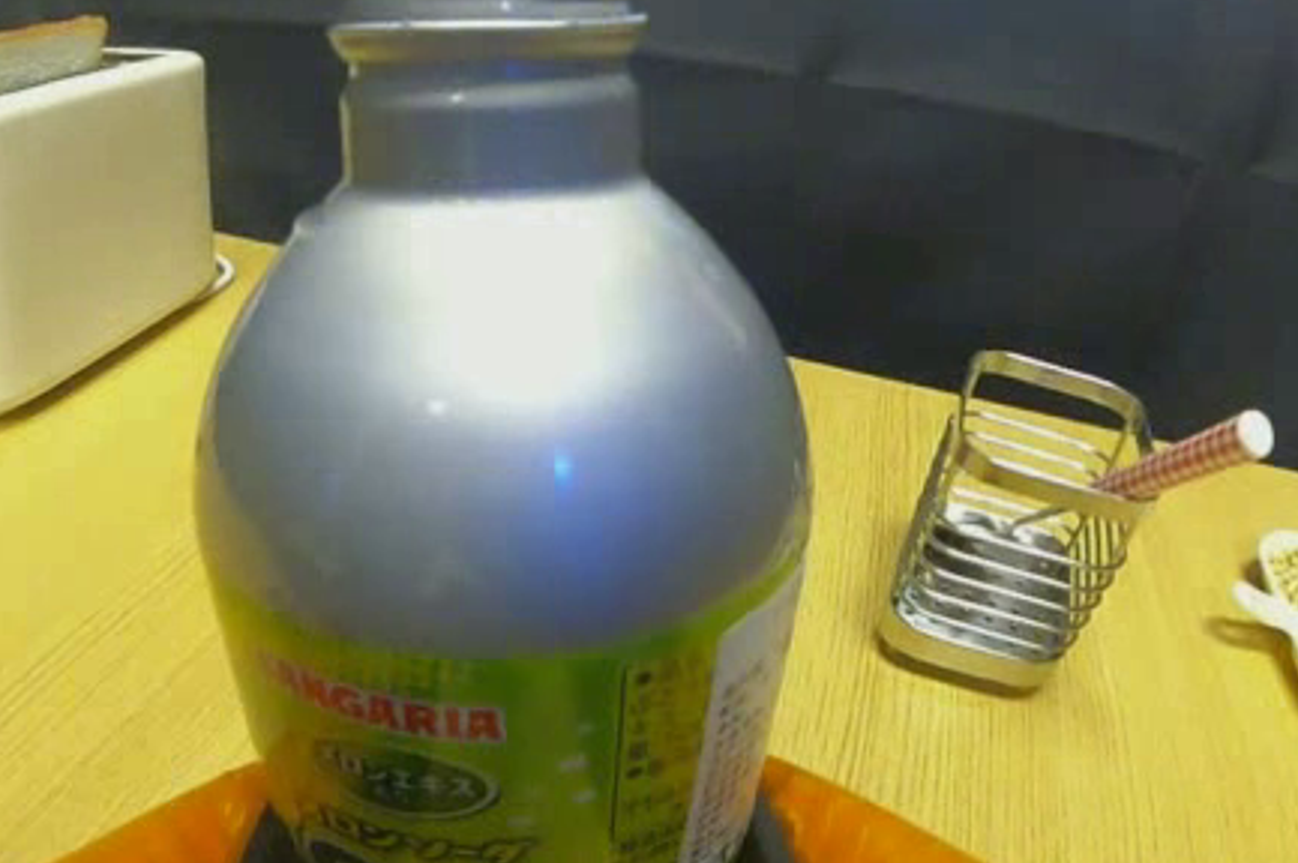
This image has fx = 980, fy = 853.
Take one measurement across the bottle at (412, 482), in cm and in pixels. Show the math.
Real span: about 5.6 cm
Opposite edges: (196, 482), (810, 482)
Span in the image = 810 - 196 = 614 px
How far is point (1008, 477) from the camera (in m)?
0.27
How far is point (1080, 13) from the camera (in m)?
0.53
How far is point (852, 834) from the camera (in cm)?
11.5
